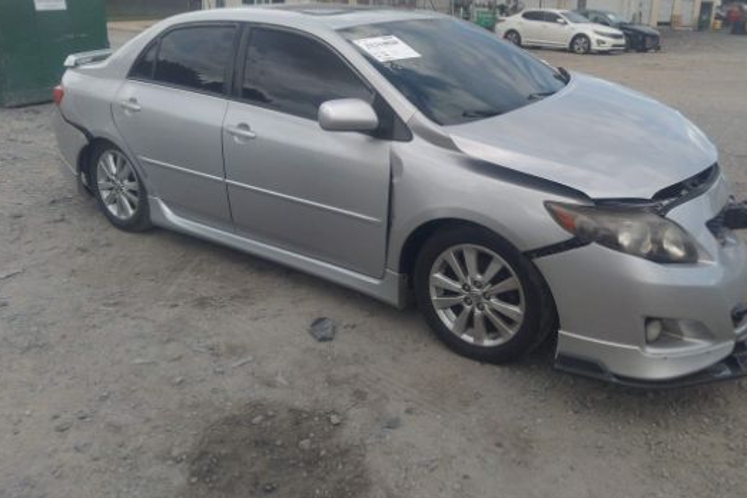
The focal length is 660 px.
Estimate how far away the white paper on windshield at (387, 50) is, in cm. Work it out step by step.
Endpoints: (353, 40), (421, 56)
Actual span ≈ 38.0 cm
Span in pixels = sqrt((421 - 353)^2 + (56 - 40)^2) = 70 px
Depth = focal length * actual span / span in pixels = 660 * 38.0 / 70 = 358.3 cm
